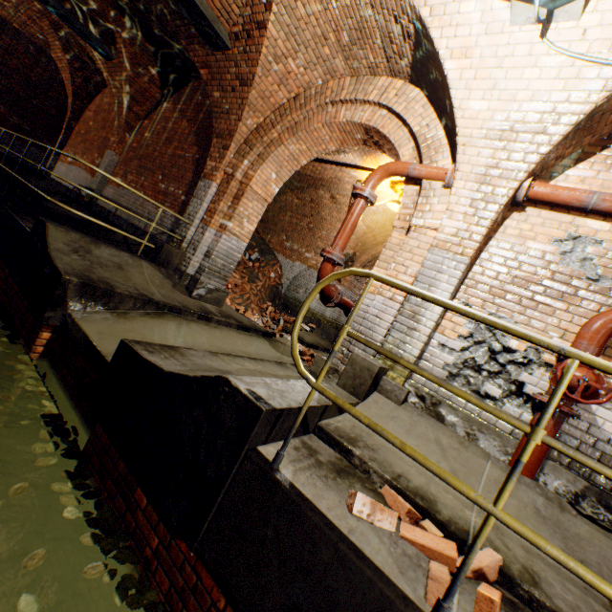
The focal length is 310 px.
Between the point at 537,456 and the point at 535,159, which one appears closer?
the point at 537,456

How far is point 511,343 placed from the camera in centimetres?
329

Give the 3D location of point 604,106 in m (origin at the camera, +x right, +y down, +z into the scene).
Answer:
(2.85, -1.90, 2.92)

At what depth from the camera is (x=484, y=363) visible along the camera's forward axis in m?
3.36

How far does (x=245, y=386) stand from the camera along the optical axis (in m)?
2.06

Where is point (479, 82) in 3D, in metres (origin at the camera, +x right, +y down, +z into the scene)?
(1.91, -2.46, 3.37)

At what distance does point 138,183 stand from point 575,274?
929 cm

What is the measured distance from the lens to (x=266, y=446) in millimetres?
2029

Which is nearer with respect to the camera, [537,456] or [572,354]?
[572,354]

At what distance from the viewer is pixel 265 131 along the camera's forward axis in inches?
233

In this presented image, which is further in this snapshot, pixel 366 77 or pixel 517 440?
pixel 366 77

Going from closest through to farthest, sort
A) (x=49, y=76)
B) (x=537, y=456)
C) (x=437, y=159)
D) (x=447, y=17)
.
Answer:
(x=537, y=456)
(x=447, y=17)
(x=437, y=159)
(x=49, y=76)

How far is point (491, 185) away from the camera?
3.47 m

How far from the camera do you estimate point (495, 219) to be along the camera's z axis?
348cm

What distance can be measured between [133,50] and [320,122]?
5.71 m

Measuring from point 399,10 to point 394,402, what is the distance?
467cm

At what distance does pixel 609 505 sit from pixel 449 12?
495 centimetres

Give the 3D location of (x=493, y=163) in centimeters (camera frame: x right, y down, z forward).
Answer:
(212, -160, 345)

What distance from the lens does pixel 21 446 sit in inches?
148

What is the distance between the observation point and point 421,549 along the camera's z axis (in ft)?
5.77

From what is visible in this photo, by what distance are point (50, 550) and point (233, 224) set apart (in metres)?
5.19

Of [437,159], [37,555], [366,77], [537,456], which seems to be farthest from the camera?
[366,77]

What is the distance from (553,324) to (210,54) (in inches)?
279
